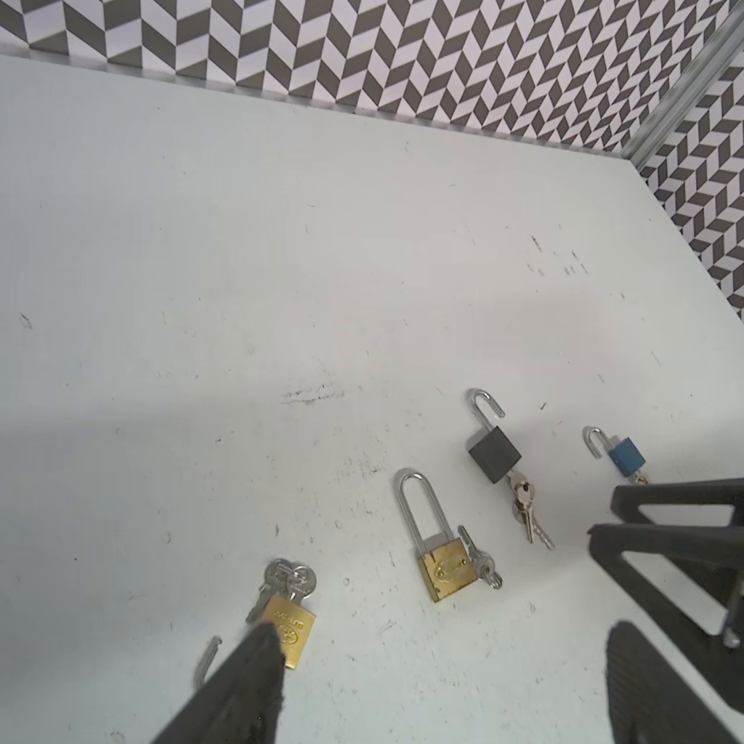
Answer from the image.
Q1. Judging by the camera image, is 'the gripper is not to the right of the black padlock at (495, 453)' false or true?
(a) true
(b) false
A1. a

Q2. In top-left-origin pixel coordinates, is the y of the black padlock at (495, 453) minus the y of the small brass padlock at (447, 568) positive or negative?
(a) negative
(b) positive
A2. a

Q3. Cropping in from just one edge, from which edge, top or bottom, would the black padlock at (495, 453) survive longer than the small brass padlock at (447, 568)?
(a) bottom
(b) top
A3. a

